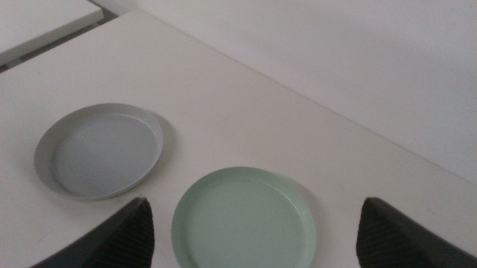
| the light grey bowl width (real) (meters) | 0.186 |
